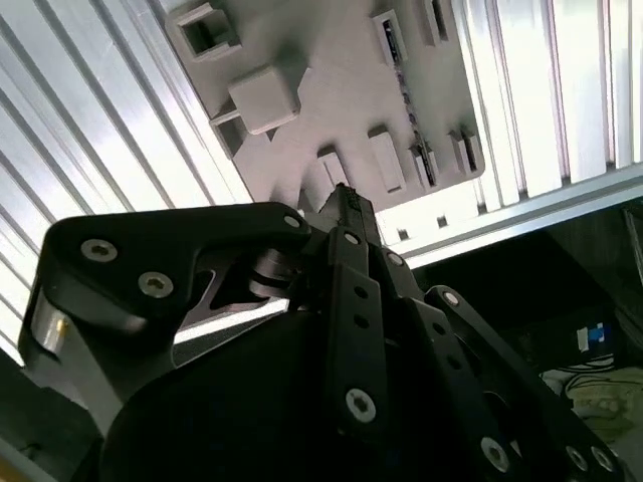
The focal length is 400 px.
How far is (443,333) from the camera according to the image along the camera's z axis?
97mm

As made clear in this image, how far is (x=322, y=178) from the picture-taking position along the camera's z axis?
36.2 centimetres

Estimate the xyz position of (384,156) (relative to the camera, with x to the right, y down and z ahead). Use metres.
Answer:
(0.055, -0.070, 0.342)

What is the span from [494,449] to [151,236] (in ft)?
0.259

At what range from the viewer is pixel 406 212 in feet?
1.268

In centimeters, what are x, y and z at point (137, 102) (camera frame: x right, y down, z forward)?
(-15.5, -11.4, 33.5)

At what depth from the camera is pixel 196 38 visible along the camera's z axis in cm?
28.1

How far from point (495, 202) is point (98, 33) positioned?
1.216 ft

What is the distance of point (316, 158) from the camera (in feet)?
1.142

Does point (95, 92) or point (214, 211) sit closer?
point (214, 211)

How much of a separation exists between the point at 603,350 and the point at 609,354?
0.027m

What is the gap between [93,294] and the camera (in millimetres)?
70

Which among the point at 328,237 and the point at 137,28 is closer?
the point at 328,237

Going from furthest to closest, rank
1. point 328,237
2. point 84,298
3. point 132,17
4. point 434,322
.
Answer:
point 132,17
point 328,237
point 434,322
point 84,298

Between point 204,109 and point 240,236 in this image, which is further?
point 204,109

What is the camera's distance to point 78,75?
1.062 ft

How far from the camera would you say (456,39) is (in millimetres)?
304

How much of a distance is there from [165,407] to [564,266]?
4.222 ft

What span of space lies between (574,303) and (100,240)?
117.8cm

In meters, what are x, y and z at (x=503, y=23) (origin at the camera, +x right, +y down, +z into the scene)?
(0.142, -0.165, 0.304)

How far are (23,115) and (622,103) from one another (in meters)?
0.511

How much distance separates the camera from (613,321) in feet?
3.341

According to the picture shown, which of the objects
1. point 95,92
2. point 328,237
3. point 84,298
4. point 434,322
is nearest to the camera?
point 84,298
